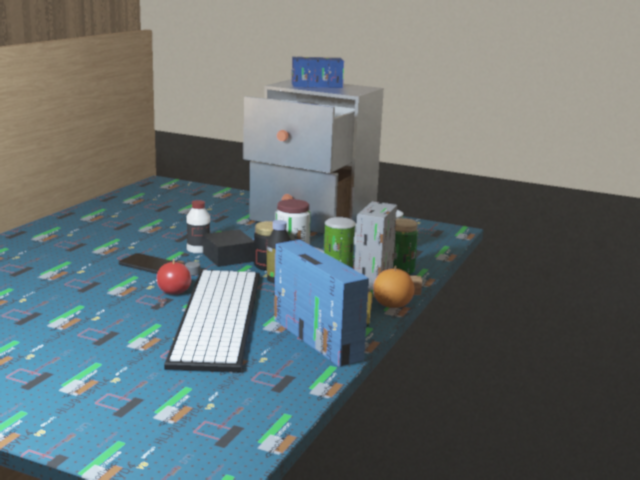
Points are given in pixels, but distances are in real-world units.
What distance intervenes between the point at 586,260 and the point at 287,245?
3376 mm

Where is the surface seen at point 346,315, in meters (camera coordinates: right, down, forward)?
(0.045, 0.128, 1.437)

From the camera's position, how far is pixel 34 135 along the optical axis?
2.102 metres

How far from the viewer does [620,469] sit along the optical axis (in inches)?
107.32

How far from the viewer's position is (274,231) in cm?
179.1

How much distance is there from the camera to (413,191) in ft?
18.969

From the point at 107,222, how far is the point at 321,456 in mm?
1085

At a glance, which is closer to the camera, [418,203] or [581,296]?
[581,296]

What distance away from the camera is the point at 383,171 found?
6.272 metres

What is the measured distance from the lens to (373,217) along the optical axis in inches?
67.19

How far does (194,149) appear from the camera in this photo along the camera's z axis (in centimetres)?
670.4

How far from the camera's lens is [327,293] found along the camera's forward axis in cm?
145.9

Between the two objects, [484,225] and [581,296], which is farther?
[484,225]

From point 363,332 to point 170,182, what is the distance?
4.066 feet

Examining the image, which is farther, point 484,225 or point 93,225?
point 484,225

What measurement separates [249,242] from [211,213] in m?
0.386

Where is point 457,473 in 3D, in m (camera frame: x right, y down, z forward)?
(0.434, 0.737, 2.670)

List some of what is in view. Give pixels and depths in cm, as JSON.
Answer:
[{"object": "bottle", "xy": [197, 226], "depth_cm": 195.5}]
